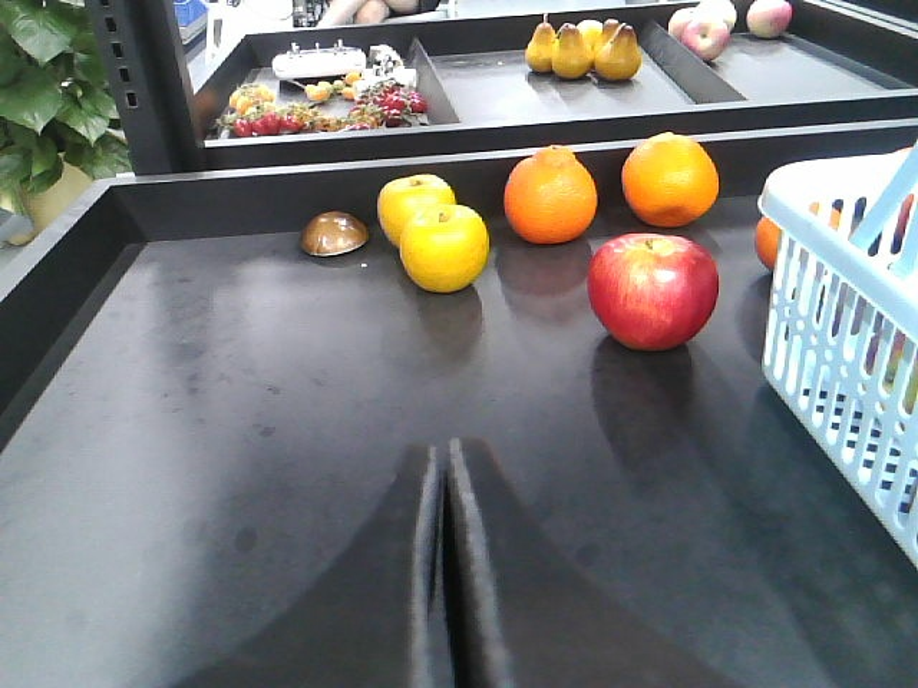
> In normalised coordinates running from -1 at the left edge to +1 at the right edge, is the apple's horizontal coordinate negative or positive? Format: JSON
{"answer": "positive"}
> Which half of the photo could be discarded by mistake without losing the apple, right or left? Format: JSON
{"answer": "left"}
